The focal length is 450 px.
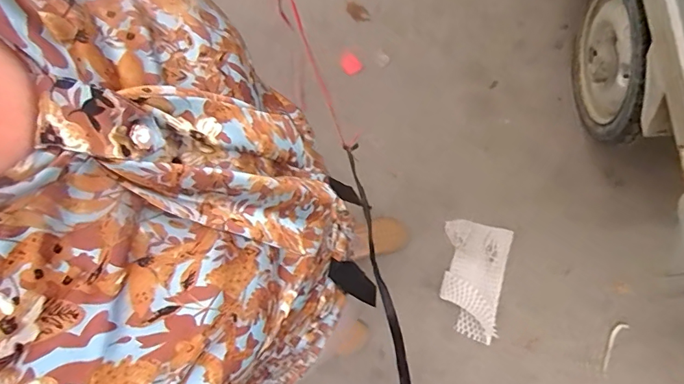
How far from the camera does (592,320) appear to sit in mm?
1292

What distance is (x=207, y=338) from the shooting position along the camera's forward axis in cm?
22.1

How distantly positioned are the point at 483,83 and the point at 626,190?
0.544 m

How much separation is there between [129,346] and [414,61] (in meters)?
1.519

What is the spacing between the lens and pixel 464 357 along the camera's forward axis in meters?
1.390

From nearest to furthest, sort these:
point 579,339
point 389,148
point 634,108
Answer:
point 634,108 < point 579,339 < point 389,148

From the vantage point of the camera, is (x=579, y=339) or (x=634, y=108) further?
(x=579, y=339)

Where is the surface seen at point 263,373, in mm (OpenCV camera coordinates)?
(-72, 167, 414)

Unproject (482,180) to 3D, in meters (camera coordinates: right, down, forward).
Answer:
(0.449, -0.036, 1.442)

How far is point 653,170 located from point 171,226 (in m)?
1.494

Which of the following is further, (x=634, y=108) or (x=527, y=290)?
(x=527, y=290)

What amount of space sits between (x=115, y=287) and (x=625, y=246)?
141.4 cm

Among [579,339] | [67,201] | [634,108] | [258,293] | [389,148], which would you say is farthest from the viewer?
[389,148]

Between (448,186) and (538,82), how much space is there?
44.1cm

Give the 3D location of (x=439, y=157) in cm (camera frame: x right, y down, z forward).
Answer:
(31.9, -11.2, 148.4)

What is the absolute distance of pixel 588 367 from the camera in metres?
1.270

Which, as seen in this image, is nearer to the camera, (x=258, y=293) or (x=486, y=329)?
(x=258, y=293)

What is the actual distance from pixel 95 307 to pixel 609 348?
1.451 metres

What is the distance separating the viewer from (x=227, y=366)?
237 millimetres

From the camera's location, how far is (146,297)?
0.207 meters

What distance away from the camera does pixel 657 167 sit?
133.1cm

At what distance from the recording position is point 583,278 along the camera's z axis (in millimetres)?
1309

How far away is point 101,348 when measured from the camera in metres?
0.188
